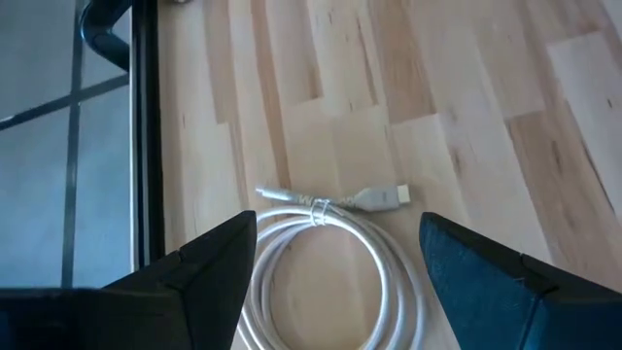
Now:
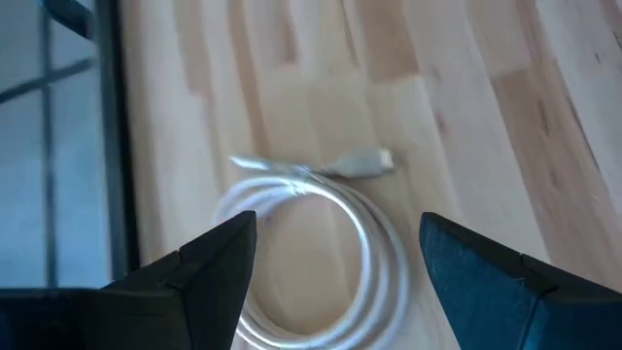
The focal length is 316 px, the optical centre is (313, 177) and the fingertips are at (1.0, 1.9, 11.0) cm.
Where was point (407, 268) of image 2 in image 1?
[422, 298]
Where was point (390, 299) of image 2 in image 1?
[406, 330]
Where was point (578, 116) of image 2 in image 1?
[592, 158]
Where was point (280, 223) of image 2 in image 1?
[300, 252]
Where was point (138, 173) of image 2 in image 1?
[165, 193]
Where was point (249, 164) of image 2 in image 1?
[271, 195]
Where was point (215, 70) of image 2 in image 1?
[242, 102]
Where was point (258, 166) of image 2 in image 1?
[279, 197]
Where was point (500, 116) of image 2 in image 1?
[514, 156]
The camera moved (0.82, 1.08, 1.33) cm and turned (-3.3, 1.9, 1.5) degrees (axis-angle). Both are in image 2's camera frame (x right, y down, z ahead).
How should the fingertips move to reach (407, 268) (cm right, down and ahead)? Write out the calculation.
Same point in image 1: (422, 298)
Lens distortion: small
Without the rotation = (422, 298) rotated by (3.3, -1.9, -1.5) degrees = (411, 274)
Parallax in y = 274 - 268 = 6 px, too small to triangulate
Depth ≈ 22.3 cm
Right of the camera = (x - centre x) · depth / focal length = (407 - 313) · 22.3 / 316 = 6.6 cm
Down from the camera = (y - centre y) · depth / focal length = (268 - 177) · 22.3 / 316 = 6.4 cm
Offset = (right, down, depth) - fingertips = (6.6, 6.4, 22.3) - (1.0, 1.9, 11.0) = (5.6, 4.5, 11.3) cm
Between the fingers? no
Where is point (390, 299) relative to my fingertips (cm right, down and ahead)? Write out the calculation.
Same point in image 1: (406, 330)
Lens distortion: small
Without the rotation = (406, 330) rotated by (3.3, -1.9, -1.5) degrees = (396, 305)
Parallax in x = 396 - 390 = 6 px, too small to triangulate
Depth ≈ 22.2 cm
Right of the camera = (x - centre x) · depth / focal length = (390 - 313) · 22.2 / 316 = 5.4 cm
Down from the camera = (y - centre y) · depth / focal length = (299 - 177) · 22.2 / 316 = 8.6 cm
Offset = (right, down, depth) - fingertips = (5.4, 8.6, 22.2) - (1.0, 1.9, 11.0) = (4.4, 6.7, 11.2) cm
Between the fingers? no
